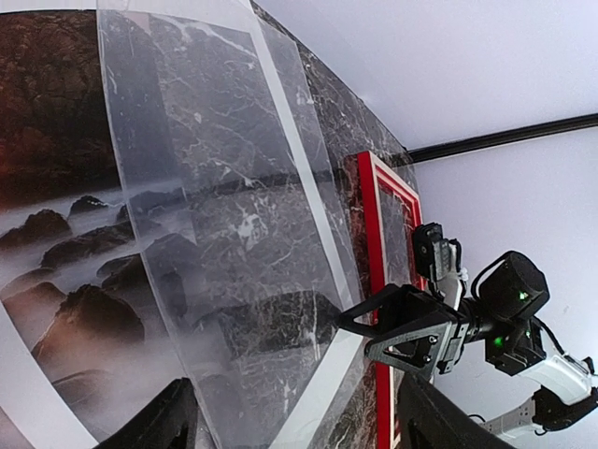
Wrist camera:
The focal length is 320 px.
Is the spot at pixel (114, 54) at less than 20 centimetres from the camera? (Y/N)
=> Y
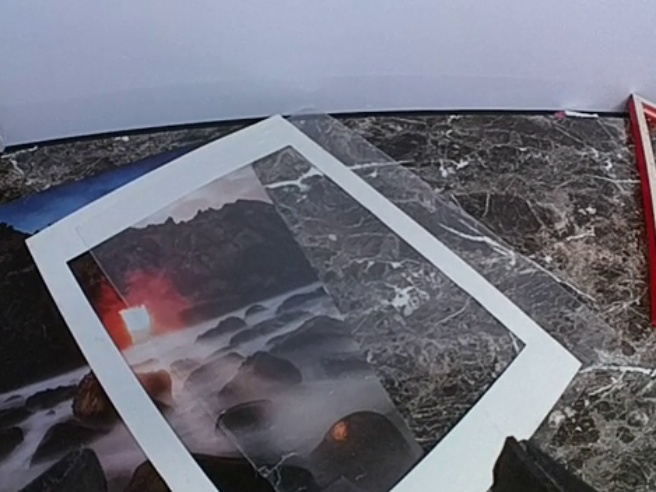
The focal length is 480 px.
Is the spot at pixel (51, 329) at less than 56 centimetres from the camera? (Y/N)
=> Y
